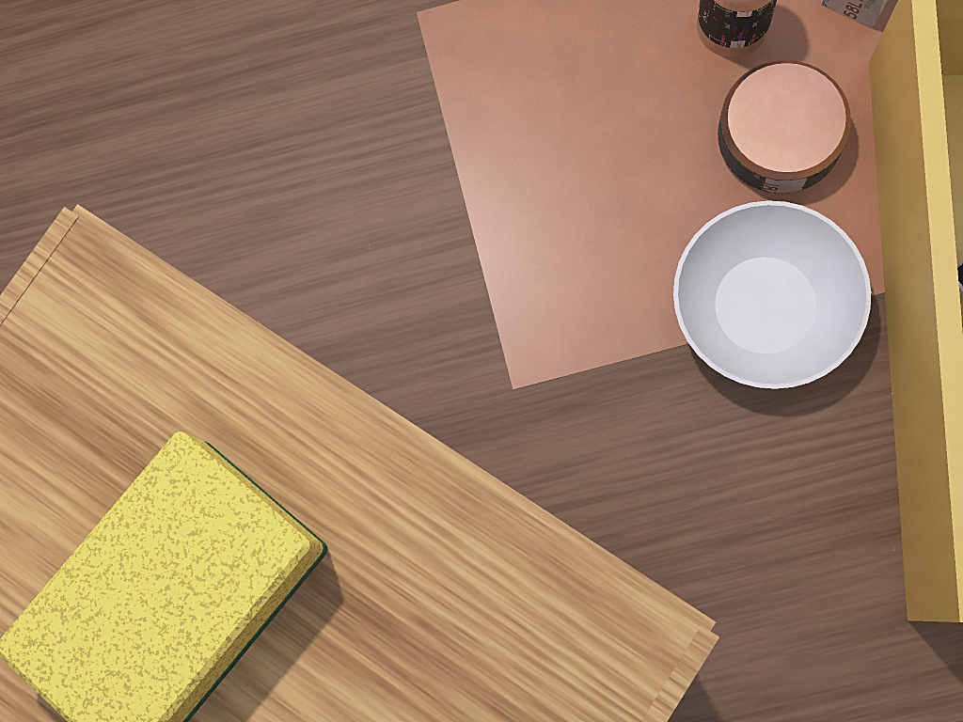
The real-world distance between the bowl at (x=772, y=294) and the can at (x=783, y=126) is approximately 11cm.
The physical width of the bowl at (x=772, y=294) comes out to 12cm.
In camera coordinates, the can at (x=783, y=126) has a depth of 82cm.
